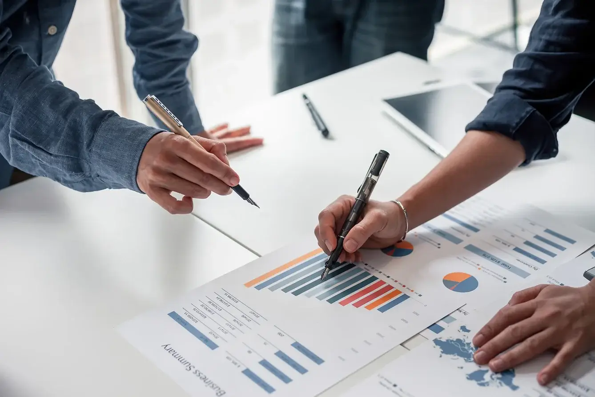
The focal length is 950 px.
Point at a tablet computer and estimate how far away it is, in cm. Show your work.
Position in the image: (438, 114)
Opposite edges: (392, 119), (484, 105)
Size in pixels = √((484 - 392)² + (119 - 105)²) = 93 px
Actual size ≈ 12.8 cm
Depth = focal length · actual size / size in pixels = 950 · 12.8 / 93 = 130.8 cm
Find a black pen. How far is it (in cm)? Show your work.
Position in the image: (357, 208)
Opposite edges: (321, 280), (384, 151)
Size in pixels = √((384 - 321)² + (280 - 151)²) = 144 px
Actual size ≈ 15.5 cm
Depth = focal length · actual size / size in pixels = 950 · 15.5 / 144 = 102.3 cm
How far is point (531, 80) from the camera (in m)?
1.105
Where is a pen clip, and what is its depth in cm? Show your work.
Position in the image: (164, 109)
Opposite edges: (147, 95), (183, 125)
Size in pixels = √((183 - 147)² + (125 - 95)²) = 47 px
Actual size ≈ 4.9 cm
Depth = focal length · actual size / size in pixels = 950 · 4.9 / 47 = 99.0 cm
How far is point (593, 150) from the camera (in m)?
1.225
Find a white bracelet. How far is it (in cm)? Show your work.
Position in the image: (406, 218)
Opposite edges: (398, 200), (404, 238)
Size in pixels = √((404 - 398)² + (238 - 200)²) = 38 px
Actual size ≈ 4.3 cm
Depth = focal length · actual size / size in pixels = 950 · 4.3 / 38 = 107.5 cm
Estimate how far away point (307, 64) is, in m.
1.627
